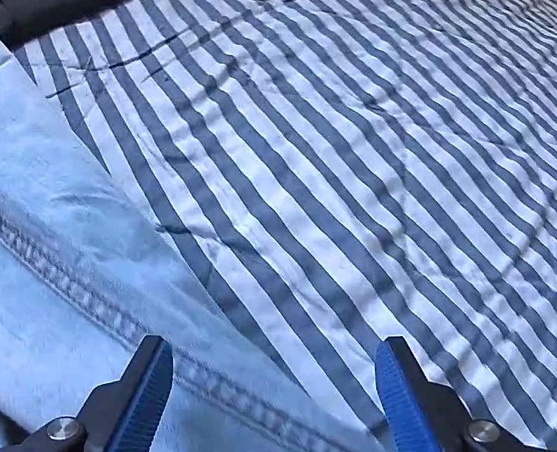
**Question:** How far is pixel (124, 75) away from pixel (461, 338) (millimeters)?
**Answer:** 252 millimeters

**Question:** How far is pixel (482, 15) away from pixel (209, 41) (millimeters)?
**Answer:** 272 millimeters

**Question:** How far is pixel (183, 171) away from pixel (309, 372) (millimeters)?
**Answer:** 122 millimeters

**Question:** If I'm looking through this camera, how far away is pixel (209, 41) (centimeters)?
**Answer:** 28.3 centimeters

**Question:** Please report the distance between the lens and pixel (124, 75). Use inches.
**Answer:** 10.2 inches

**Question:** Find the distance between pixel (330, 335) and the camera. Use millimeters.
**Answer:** 192 millimeters

